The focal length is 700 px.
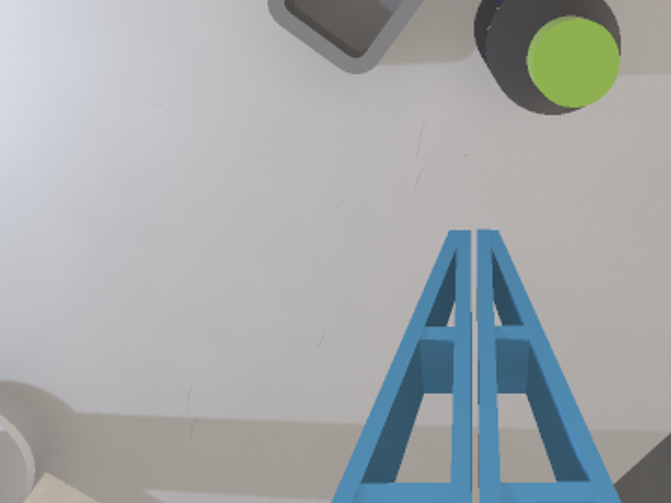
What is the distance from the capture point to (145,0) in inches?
14.31

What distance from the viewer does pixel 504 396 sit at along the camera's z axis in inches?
16.91

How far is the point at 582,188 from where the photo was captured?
37.2cm

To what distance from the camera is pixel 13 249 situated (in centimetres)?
42.7

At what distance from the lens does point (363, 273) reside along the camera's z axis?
1.339ft

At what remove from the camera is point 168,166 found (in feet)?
1.301

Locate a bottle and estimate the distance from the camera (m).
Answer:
(556, 51), 0.221 m
